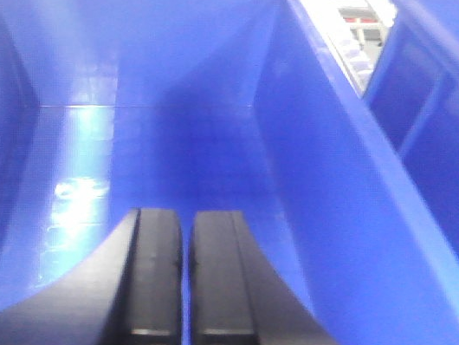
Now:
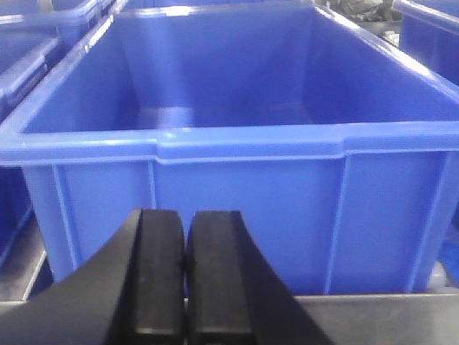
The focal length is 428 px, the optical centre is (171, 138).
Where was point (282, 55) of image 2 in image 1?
[235, 48]
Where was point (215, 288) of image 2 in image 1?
on the gripper
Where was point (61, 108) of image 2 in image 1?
out of view
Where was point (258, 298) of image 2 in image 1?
on the gripper
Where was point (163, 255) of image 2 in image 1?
on the gripper
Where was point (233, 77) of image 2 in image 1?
[168, 72]
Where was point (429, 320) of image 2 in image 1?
out of view
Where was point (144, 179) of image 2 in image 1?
out of view
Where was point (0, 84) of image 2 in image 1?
out of view
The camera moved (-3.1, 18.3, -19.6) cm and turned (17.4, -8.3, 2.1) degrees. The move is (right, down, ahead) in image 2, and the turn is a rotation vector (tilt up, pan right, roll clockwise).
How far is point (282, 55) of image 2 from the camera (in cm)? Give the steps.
Match in image 1: (235, 48)
Lens distortion: small
Corrected for the turn = (235, 48) rotated by (-17.4, 8.3, -2.1) degrees = (298, 175)
Parallax in y = 175 − 55 = 120 px
Pixels from centre = 175 − 138 = 37 px
Depth = (focal length × move down − pixels from centre × move ahead) ÷ parallax = (428 × 18.3 − 37 × (-19.6)) ÷ 120 = (7832.4 − (-725.2)) ÷ 120 = 8557.6 ÷ 120 = 71.3 cm
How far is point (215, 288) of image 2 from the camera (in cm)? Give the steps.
Match in image 1: it moves with the camera, so can't triangulate
Estimated depth ≈ 8.6 cm
